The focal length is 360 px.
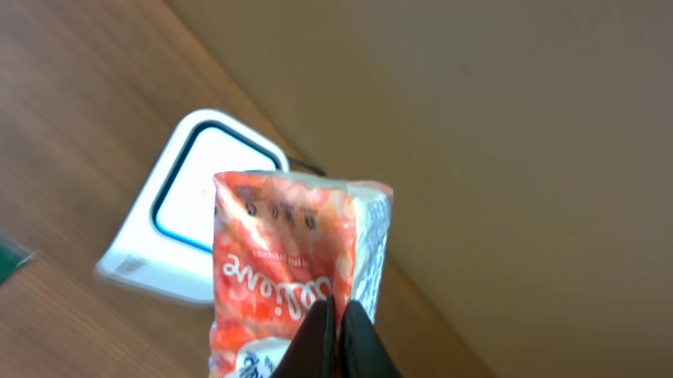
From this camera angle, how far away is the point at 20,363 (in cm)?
21.3

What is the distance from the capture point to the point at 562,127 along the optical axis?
0.27m

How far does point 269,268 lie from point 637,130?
0.28m

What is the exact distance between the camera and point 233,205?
0.342 ft

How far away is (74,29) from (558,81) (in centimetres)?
37.4

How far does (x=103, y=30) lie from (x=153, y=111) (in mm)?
78

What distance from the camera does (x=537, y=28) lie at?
9.28 inches

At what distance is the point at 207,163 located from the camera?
9.45 inches

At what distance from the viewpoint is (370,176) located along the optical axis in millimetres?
388

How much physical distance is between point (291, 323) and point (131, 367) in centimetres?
21.3

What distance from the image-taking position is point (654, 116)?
23.7 cm

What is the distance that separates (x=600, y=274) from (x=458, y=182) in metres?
0.16

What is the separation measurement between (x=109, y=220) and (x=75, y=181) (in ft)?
0.12

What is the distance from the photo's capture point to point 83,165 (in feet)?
0.87

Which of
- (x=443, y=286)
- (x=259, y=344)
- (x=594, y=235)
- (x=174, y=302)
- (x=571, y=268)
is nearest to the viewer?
(x=259, y=344)

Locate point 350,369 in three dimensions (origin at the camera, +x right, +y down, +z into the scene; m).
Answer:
(0.002, 0.032, 0.064)

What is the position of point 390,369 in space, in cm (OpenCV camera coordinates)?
(0.9, 3.0, 6.0)

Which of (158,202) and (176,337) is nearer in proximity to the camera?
(158,202)

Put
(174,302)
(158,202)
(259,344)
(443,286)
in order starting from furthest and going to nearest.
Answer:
(443,286) → (174,302) → (158,202) → (259,344)

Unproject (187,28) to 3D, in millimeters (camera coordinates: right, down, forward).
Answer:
(-150, -162, 357)

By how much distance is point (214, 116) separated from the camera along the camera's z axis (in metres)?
0.25

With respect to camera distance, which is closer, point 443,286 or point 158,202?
point 158,202

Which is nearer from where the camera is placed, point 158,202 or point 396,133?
point 158,202
